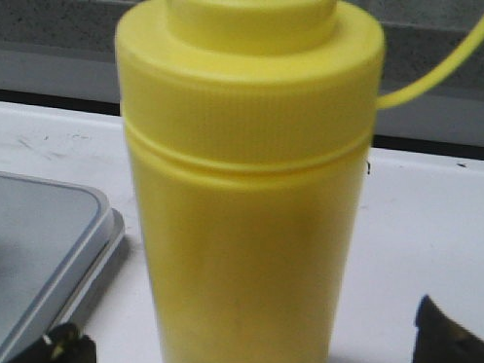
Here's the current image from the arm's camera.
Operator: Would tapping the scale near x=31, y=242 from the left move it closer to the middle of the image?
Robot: yes
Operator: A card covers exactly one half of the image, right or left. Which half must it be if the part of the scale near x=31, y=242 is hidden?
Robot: left
